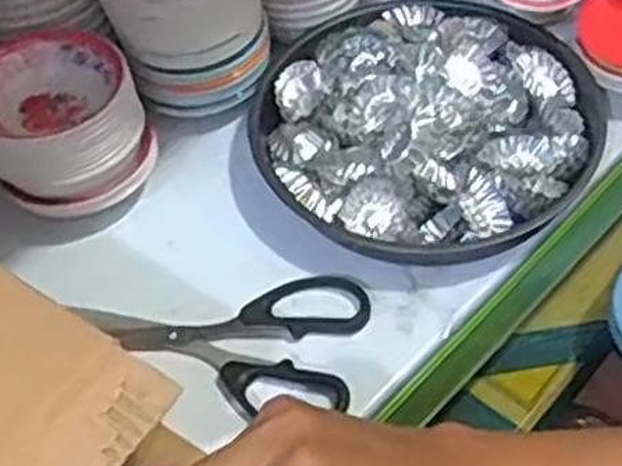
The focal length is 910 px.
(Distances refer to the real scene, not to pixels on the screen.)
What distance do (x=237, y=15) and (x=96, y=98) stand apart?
9.5 cm

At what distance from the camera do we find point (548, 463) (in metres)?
0.42

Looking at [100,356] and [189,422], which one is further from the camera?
[189,422]

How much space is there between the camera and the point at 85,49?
564mm

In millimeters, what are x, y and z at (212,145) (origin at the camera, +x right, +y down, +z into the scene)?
(-62, -57, 613)

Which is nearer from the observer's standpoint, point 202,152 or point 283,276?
point 283,276

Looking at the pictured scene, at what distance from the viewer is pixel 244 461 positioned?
1.283 feet

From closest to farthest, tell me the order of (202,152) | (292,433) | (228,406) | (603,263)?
(292,433) → (228,406) → (202,152) → (603,263)

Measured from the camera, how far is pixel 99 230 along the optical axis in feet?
1.91

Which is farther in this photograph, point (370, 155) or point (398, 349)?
point (370, 155)

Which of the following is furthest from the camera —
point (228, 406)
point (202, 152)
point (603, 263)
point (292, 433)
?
point (603, 263)

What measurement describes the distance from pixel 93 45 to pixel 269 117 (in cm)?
10.8

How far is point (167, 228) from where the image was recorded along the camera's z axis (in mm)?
577

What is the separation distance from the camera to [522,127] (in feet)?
1.84

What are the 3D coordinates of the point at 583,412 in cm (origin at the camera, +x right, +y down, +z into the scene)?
(29.2, 19.4, 95.5)

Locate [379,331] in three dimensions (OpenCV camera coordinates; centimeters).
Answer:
(3.8, 5.4, 50.8)

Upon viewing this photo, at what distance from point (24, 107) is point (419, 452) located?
30.4 cm

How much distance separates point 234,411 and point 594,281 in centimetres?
31.5

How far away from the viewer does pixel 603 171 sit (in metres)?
0.56

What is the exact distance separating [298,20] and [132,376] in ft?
0.98

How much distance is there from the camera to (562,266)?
681 millimetres

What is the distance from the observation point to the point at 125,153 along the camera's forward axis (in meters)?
0.57

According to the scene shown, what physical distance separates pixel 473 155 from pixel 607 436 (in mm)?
185
